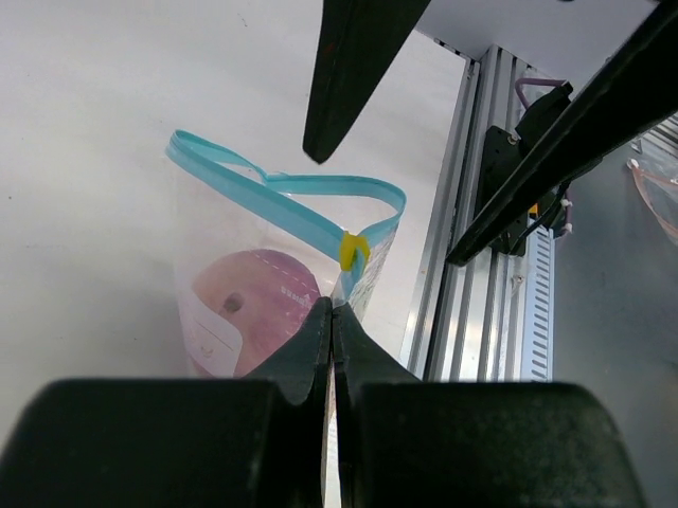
For this image, determine the depth of the point at (x=410, y=325). Answer in cm. Reply in plain English.

The depth is 40.3 centimeters.

From the camera's point of view, is the point at (x=621, y=221) more than 94 centimeters away? Answer yes or no.

no

The point at (x=33, y=65): less than 70 centimeters from camera? Answer yes or no.

yes

